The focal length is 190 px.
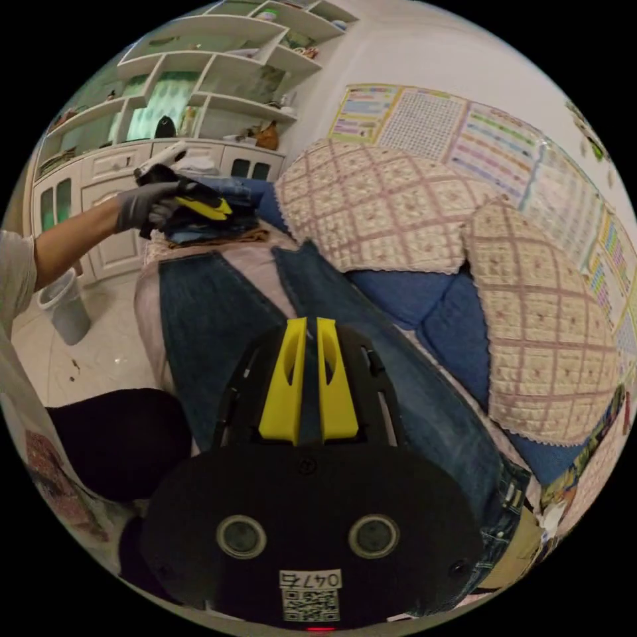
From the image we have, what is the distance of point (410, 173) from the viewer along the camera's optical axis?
652 mm

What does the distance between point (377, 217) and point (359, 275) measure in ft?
0.932

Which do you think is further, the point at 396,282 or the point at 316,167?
the point at 316,167

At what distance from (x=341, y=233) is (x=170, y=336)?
803mm

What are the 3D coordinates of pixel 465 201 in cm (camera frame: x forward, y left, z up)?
(56.3, -63.1, 53.0)

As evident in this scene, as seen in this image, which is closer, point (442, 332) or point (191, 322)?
point (191, 322)

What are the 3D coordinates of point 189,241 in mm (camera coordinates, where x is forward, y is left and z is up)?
(711, 634, 389)

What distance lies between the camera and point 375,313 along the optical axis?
2.468ft

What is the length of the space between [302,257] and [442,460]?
972 millimetres

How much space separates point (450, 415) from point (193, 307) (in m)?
0.886

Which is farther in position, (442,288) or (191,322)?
(442,288)

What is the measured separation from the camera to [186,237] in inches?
27.51

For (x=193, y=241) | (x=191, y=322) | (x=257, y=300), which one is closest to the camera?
(x=191, y=322)

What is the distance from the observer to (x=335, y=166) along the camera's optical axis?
33.86 inches

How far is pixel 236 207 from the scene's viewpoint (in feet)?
2.394

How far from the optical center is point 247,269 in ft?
2.335

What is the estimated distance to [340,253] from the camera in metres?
0.841

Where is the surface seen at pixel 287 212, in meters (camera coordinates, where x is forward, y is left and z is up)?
(0.992, 0.203, 0.661)

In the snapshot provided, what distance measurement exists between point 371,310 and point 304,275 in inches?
12.57

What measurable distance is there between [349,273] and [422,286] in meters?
0.340

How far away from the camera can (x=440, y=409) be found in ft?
1.608

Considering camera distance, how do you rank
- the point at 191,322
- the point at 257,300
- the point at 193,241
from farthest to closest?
1. the point at 193,241
2. the point at 257,300
3. the point at 191,322

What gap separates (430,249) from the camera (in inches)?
25.99
